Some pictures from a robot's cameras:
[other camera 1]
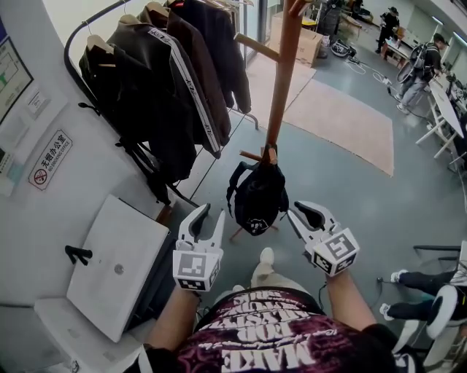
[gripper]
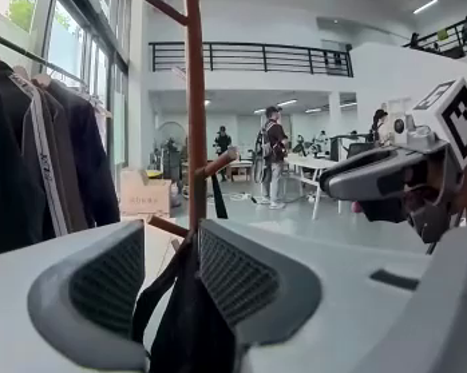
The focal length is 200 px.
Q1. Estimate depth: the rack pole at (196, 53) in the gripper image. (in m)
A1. Around 0.29 m

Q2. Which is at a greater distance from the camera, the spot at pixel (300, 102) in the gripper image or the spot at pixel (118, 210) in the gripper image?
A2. The spot at pixel (300, 102) in the gripper image

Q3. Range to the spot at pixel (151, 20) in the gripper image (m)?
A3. Around 3.46 m

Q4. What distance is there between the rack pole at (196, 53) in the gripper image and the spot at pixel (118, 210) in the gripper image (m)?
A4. Around 0.73 m

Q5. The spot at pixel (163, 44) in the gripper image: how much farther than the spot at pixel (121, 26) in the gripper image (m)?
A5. Around 1.22 m

